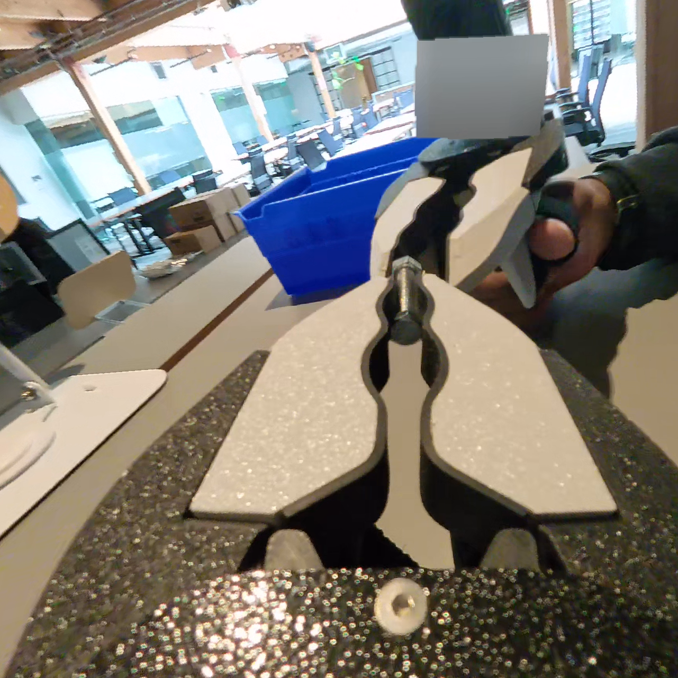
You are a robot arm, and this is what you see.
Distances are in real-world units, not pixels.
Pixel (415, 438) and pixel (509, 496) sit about 17.7 cm from each other.
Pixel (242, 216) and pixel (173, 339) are 15.4 cm apart.
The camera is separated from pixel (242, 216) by 44.8 cm.
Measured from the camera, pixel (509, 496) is 6.4 cm away.
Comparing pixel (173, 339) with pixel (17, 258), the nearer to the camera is pixel (173, 339).
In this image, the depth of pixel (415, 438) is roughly 23.8 cm.
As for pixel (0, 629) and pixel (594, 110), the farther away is pixel (594, 110).
